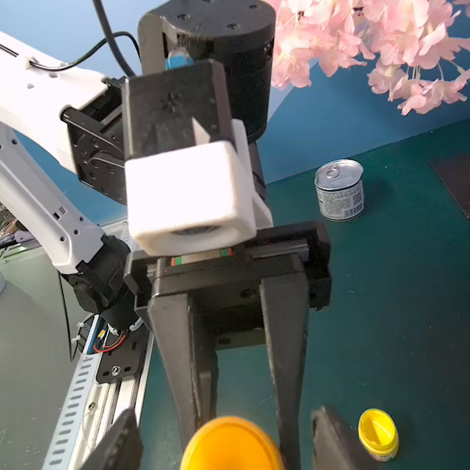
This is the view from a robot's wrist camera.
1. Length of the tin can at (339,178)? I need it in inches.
about 3.9 in
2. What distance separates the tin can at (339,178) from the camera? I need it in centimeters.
about 53.6 cm
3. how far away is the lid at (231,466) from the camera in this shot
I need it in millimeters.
about 101 mm
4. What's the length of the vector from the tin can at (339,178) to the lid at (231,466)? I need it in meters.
about 0.501 m
